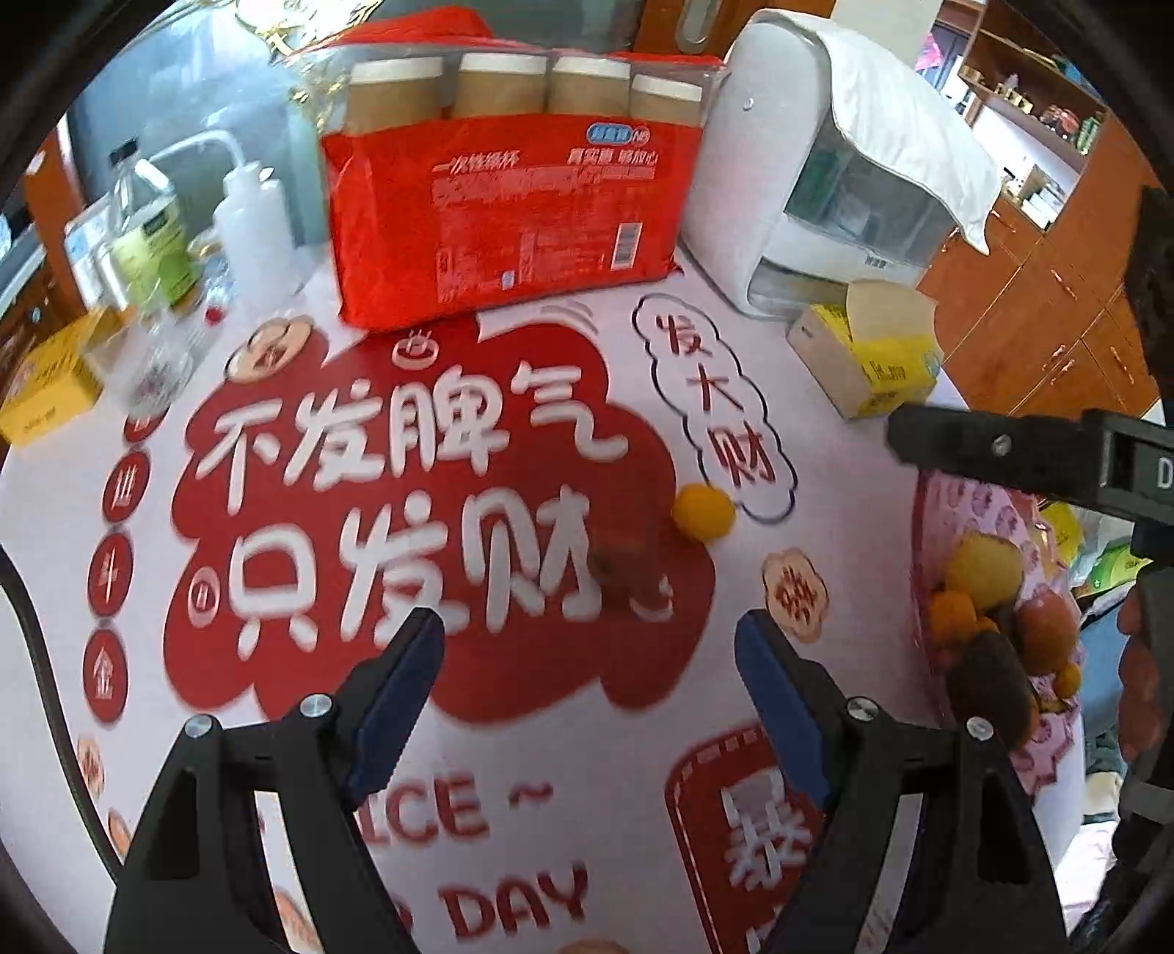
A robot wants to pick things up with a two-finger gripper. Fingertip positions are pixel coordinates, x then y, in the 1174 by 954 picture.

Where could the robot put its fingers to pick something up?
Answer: [[563, 564], [654, 579]]

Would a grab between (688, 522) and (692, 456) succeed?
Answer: No

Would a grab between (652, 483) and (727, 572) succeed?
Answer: Yes

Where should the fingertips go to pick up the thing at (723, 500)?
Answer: [[645, 507], [744, 536]]

